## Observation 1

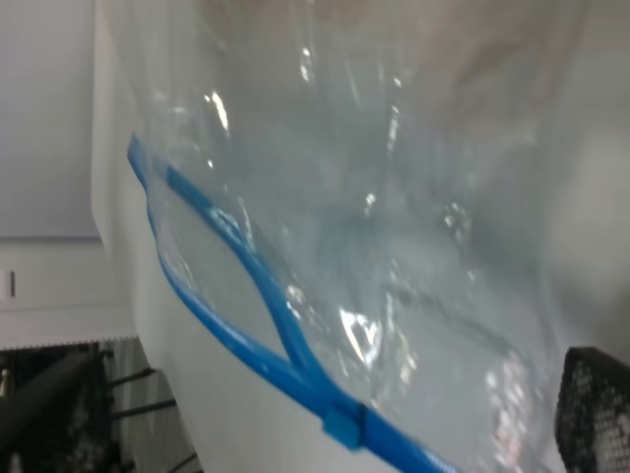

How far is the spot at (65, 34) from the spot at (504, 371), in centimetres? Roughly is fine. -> 87 cm
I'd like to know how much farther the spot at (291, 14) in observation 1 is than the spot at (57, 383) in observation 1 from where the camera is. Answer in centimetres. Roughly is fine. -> 19 cm
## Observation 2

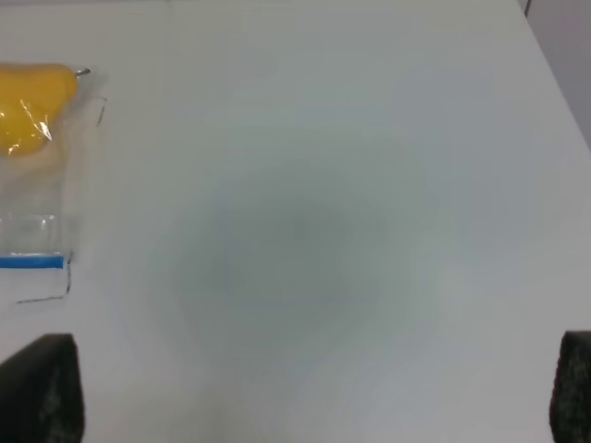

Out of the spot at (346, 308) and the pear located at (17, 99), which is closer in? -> The spot at (346, 308)
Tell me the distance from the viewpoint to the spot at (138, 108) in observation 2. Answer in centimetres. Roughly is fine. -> 60 cm
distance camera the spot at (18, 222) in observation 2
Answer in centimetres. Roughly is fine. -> 51 cm
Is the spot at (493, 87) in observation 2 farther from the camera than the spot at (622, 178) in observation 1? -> Yes
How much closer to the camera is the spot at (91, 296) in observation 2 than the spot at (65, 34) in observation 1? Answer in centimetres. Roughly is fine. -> 40 cm
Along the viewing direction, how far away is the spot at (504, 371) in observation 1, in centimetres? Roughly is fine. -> 17 cm
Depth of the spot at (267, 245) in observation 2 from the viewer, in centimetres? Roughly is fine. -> 48 cm
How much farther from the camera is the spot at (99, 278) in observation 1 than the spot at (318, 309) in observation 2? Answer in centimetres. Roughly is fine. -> 127 cm
